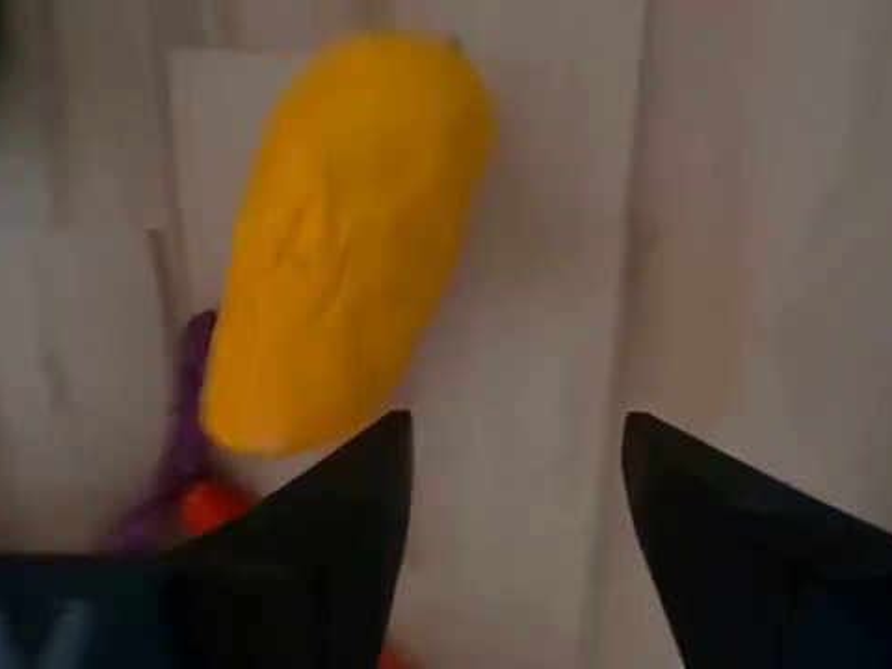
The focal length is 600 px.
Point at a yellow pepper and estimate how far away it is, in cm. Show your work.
Pixel: (368, 168)
Endpoints: (276, 453), (410, 38)
Size in the image = sqrt((410 - 276)^2 + (453 - 38)^2) = 436 px
Real size: about 10.7 cm
Depth = focal length * real size / size in the image = 600 * 10.7 / 436 = 14.7 cm
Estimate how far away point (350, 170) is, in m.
0.136
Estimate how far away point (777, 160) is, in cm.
18.5
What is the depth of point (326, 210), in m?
0.136
